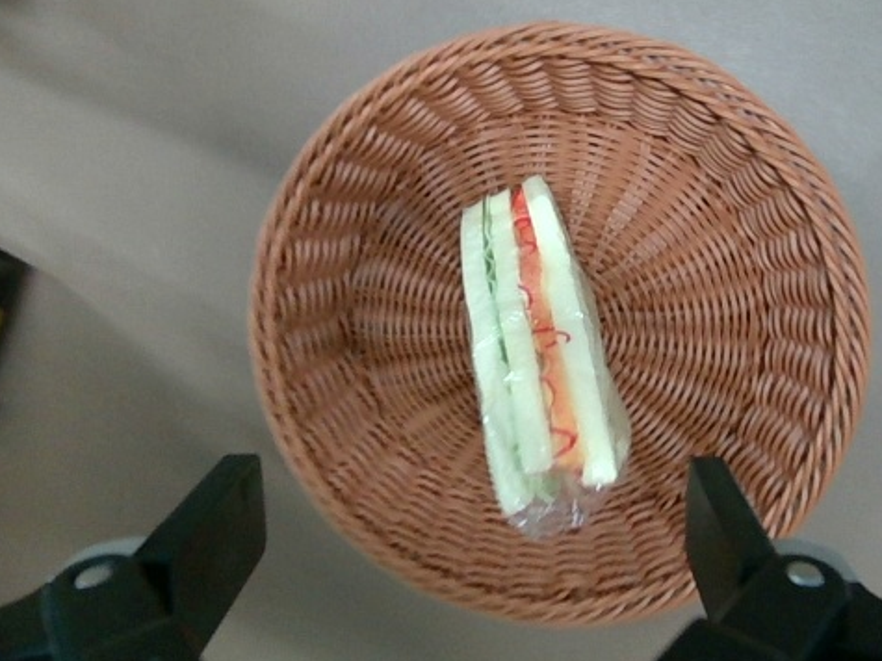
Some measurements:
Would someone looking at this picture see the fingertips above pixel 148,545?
Yes.

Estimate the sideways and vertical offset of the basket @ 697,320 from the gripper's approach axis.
You'd move 97 millimetres to the right and 25 millimetres down.

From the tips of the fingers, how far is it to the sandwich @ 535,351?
About 136 millimetres straight-line.

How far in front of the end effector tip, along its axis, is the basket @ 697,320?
I'd say 203 millimetres.

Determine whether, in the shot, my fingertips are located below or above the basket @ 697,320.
In the shot, the fingertips are below the basket @ 697,320.

